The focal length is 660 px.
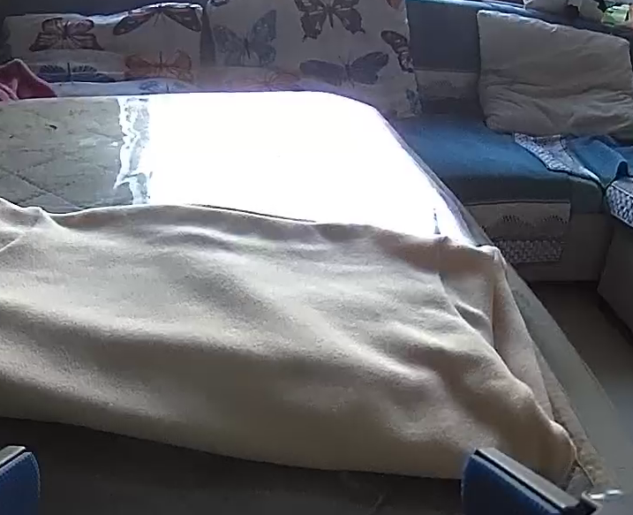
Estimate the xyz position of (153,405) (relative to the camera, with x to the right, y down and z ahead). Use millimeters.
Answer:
(-57, 52, 220)

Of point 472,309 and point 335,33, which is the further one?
point 335,33

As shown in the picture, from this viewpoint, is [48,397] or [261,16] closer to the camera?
[48,397]

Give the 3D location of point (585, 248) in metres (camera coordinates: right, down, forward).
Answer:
(0.727, -0.030, 1.660)

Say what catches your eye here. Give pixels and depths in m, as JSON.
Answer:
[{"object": "sofa", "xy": [515, 143], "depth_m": 1.816}]

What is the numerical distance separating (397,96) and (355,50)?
19.1 centimetres

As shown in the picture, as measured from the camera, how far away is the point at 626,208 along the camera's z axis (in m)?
1.537

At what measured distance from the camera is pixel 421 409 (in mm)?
227

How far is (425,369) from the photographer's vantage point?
24.6cm

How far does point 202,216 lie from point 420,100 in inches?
73.05

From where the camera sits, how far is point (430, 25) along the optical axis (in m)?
2.050

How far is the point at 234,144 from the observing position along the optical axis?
52.3 centimetres

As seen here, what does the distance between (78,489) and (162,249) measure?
0.453 ft

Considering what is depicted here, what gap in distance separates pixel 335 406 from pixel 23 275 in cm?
16.2

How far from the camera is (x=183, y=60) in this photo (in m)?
1.860

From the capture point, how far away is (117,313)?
0.854 feet

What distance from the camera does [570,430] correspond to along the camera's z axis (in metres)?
0.245

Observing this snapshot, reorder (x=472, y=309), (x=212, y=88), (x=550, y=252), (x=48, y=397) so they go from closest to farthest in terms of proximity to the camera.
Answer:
(x=48, y=397) → (x=472, y=309) → (x=550, y=252) → (x=212, y=88)
